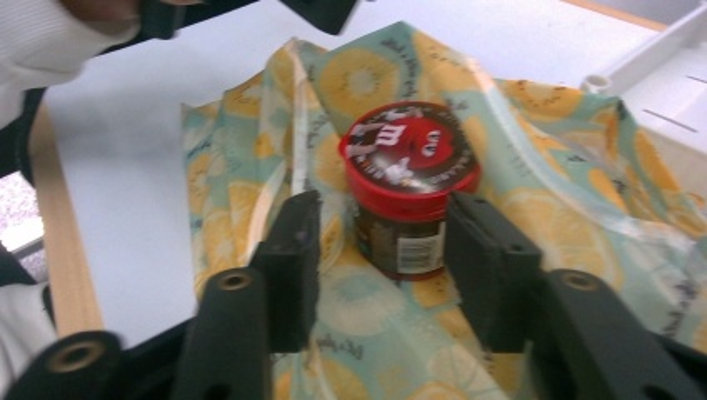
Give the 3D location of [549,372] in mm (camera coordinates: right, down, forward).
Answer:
(34, 30, 63)

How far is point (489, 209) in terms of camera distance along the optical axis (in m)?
0.089

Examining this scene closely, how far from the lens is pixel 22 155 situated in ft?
1.005

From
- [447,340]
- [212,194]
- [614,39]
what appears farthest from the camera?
[614,39]

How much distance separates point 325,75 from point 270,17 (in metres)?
0.268

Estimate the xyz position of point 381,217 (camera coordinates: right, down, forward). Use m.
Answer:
(0.013, 0.008, 0.162)

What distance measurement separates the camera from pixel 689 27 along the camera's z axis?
286 mm

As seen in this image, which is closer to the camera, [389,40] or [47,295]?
[389,40]

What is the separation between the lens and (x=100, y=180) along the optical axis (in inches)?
10.75

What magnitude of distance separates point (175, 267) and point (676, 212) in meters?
0.283

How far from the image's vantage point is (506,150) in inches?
5.83

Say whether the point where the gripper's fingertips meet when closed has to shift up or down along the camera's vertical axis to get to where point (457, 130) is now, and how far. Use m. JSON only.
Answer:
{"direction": "up", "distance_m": 0.038}

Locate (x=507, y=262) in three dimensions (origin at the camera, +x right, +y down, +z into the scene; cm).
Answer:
(2.9, 1.2, 6.9)

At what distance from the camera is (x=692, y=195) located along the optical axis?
201mm

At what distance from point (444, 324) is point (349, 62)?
146 millimetres

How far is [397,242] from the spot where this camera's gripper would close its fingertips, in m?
0.062

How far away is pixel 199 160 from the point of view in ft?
0.841

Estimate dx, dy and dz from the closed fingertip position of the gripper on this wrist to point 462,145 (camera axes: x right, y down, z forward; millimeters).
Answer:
(39, -30, 47)

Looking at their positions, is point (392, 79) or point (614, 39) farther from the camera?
point (614, 39)

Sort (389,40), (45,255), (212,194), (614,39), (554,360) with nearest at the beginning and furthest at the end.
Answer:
(554,360), (389,40), (212,194), (45,255), (614,39)

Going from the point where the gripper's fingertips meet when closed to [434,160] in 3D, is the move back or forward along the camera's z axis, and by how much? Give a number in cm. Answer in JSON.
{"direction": "forward", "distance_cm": 4.2}

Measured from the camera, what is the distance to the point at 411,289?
0.198m

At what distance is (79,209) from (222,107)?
5.17 inches

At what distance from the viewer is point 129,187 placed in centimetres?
26.7

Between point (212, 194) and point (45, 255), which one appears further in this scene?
point (45, 255)

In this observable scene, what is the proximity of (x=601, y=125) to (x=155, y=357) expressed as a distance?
0.792 ft

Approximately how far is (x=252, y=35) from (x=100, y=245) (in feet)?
0.885
